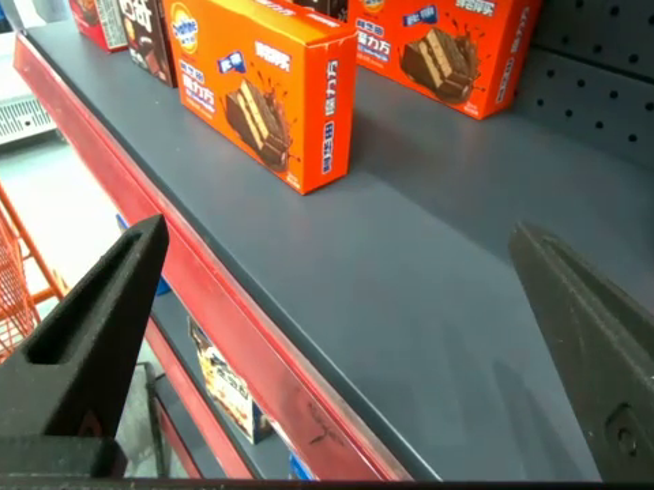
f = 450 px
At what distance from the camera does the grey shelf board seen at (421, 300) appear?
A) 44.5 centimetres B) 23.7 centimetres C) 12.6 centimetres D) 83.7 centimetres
B

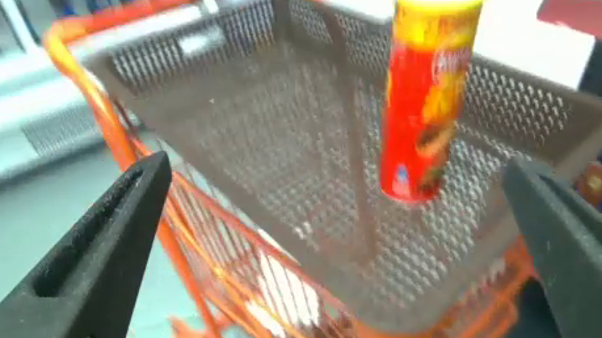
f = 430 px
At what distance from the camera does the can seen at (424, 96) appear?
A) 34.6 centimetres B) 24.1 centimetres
A

